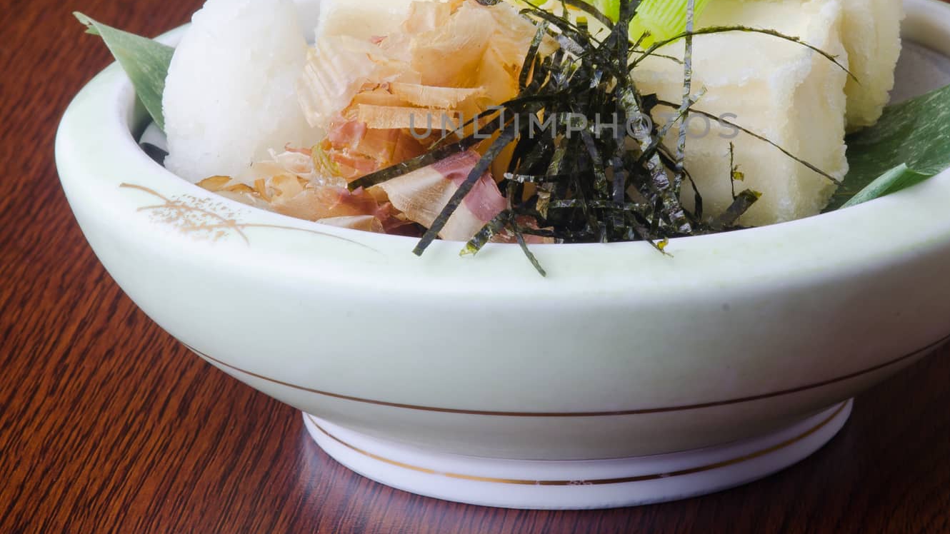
### The green leaf garnish at pixel x=923, y=137 is how far from the spot at x=403, y=140 (inches)?
3.9 in.

### Say whether the bowl rim is located less than 20 in from the camera that shot this. Write 1 for yes and 0 for no.
1

### Checking: how far is the bowl foot base from my camera right now (inches)?
12.6 in.

